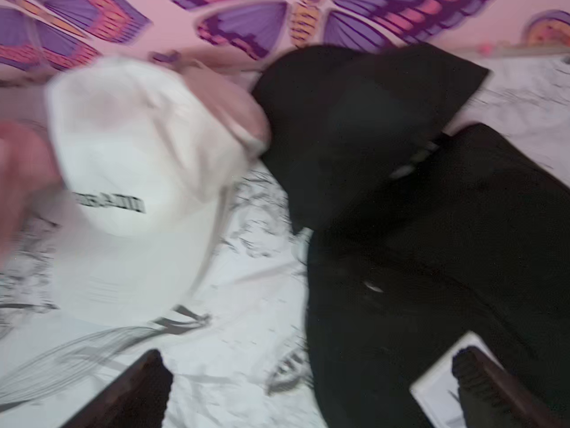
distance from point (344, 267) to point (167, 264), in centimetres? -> 17.3 cm.
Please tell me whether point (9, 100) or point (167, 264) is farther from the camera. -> Point (9, 100).
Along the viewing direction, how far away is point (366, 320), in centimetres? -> 19.4 cm.
